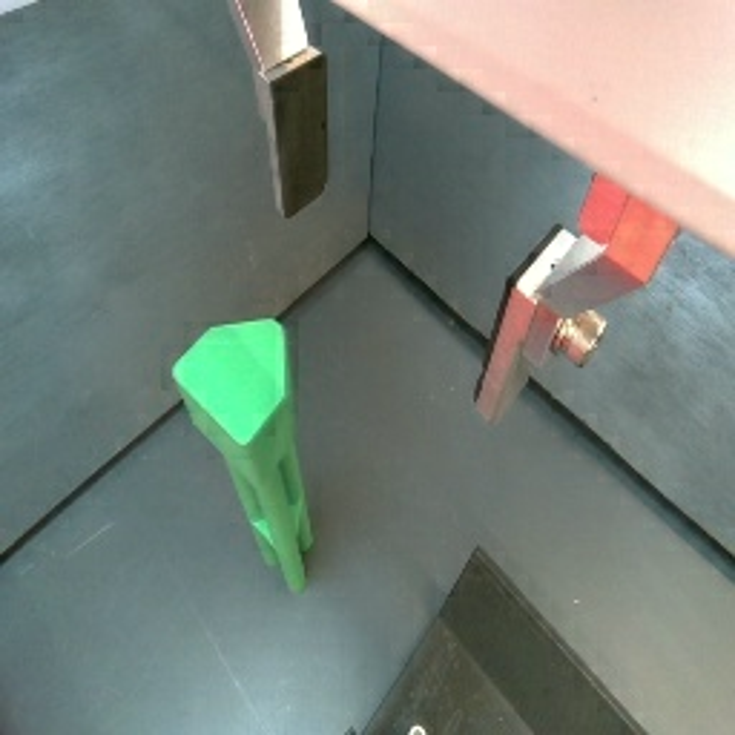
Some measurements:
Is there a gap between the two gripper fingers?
Yes, they are apart.
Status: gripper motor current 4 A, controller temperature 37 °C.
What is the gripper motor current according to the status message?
The gripper motor current is 4 A.
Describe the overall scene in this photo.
A robot gripper's two separated fingers hang over a dark grey corner where two walls meet a floor. An upright object with a flat, angular top and narrow legs stands on the floor, and a black tray-like item is partly visible at the bottom edge.
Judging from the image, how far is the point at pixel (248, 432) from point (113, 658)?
around 18.6 cm
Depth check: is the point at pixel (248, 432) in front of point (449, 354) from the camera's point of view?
yes
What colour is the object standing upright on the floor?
Bright green.
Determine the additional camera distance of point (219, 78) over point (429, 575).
around 5.6 cm
